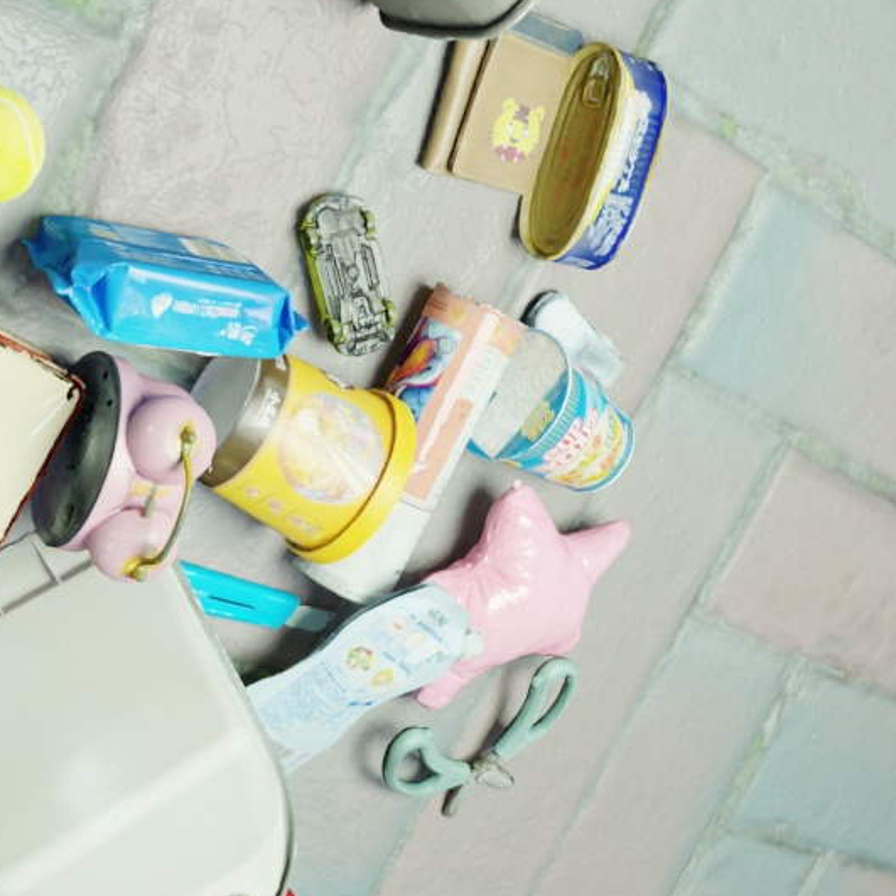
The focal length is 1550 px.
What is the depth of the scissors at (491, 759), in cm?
116.1
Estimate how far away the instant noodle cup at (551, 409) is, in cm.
108.9
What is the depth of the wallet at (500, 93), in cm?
101.3
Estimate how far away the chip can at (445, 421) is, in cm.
104.0
